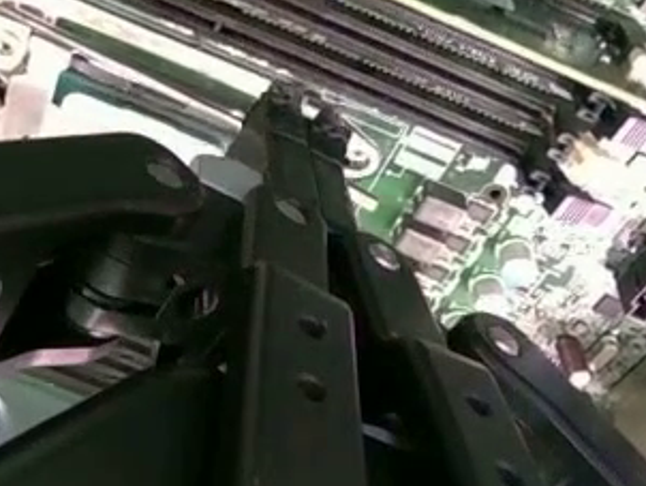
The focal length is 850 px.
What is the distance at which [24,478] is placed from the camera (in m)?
0.065

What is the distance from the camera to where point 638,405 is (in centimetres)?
22.3

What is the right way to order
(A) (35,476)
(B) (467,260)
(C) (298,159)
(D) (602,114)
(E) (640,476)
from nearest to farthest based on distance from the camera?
(A) (35,476) < (E) (640,476) < (C) (298,159) < (D) (602,114) < (B) (467,260)

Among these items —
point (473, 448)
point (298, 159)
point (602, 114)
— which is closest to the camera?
point (473, 448)

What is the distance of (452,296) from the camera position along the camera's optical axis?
21.8 cm

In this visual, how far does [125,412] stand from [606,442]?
6.4 centimetres

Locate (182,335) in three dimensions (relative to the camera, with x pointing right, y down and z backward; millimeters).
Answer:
(-18, 11, -106)

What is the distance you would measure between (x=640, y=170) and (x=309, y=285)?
0.387 ft

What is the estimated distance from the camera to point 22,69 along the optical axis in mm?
179

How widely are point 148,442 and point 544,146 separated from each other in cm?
12.6

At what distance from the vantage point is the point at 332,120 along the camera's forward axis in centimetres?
15.7

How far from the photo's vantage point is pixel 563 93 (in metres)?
0.176

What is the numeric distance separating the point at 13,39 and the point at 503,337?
11.8 cm

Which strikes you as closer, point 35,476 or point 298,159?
point 35,476

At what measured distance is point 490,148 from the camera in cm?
18.5

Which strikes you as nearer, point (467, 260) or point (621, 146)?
point (621, 146)

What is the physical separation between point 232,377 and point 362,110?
113 millimetres

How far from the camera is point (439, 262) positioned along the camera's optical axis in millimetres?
210

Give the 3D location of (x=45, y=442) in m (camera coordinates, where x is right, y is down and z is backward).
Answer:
(-0.023, 0.017, -0.070)

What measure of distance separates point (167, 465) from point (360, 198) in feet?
0.433

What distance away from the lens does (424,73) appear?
17.6 cm

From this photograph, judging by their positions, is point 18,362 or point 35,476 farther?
point 18,362

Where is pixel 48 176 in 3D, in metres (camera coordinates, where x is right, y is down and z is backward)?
(-0.032, -0.008, -0.096)
